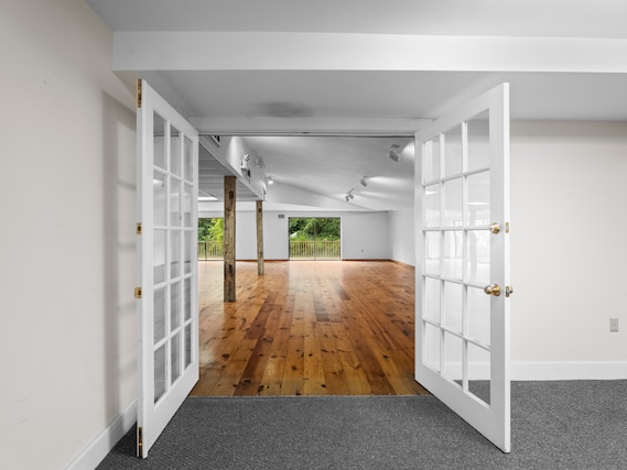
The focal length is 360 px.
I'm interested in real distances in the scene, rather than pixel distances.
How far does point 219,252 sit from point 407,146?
10769 mm

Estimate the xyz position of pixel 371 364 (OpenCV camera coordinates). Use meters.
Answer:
(0.48, 1.08, 2.96)

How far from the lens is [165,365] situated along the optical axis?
6.53 ft

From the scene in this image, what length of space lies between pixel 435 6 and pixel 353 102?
731 mm

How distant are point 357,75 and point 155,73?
1083 millimetres

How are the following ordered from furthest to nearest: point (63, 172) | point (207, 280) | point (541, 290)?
point (207, 280) → point (541, 290) → point (63, 172)

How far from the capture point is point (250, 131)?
2544 mm

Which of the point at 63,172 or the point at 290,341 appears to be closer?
the point at 63,172

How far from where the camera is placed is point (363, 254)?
1398 cm

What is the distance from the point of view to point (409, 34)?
6.10ft

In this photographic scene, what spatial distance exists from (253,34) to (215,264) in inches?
432

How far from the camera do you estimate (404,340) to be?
3.67m

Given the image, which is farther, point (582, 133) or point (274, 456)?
point (582, 133)

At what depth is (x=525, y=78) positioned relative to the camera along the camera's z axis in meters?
1.96

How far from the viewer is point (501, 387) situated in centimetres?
174

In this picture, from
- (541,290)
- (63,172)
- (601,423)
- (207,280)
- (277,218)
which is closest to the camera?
(63,172)

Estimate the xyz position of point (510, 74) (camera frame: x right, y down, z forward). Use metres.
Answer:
(1.05, -0.86, 1.92)

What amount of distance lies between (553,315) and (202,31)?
301cm

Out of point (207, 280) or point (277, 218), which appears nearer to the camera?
point (207, 280)

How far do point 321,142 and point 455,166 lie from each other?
3217 millimetres

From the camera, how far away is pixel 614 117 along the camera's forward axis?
261 centimetres

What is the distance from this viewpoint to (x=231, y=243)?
233 inches

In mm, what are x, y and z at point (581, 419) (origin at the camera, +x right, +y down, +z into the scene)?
(1546, 1069, 2080)
